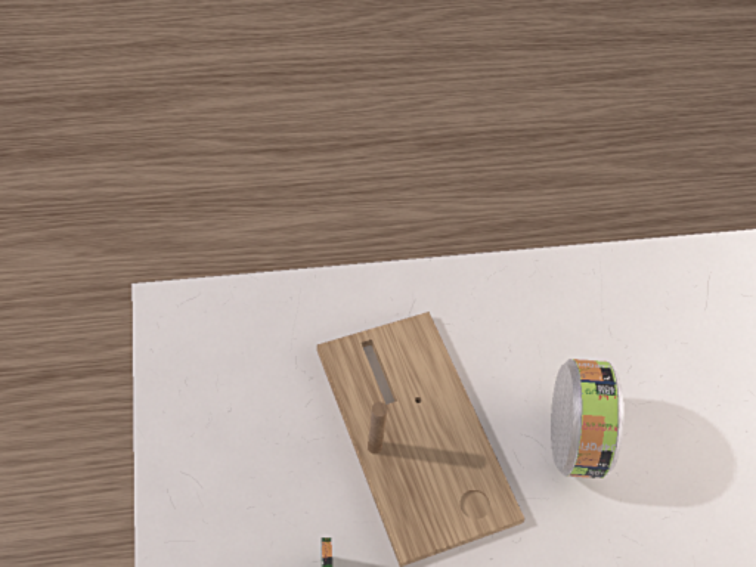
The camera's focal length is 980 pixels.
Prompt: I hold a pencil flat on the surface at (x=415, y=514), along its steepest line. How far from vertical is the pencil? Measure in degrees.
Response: 90

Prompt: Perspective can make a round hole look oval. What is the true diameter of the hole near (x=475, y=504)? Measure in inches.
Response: 0.9

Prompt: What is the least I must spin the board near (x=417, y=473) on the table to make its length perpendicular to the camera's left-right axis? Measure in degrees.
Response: 25

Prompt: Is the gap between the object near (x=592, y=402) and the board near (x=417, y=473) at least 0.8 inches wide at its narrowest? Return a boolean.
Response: True

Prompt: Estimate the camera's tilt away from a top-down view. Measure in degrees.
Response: 33

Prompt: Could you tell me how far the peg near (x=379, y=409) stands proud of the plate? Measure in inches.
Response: 2.6

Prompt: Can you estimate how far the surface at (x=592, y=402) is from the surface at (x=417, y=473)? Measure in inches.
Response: 5.5

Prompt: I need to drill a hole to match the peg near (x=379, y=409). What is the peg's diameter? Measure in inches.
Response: 0.4

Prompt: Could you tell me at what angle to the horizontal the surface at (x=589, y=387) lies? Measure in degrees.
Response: 5

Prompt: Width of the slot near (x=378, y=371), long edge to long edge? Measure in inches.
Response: 0.4

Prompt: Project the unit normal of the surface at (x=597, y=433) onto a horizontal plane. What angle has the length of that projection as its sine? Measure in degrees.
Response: 40

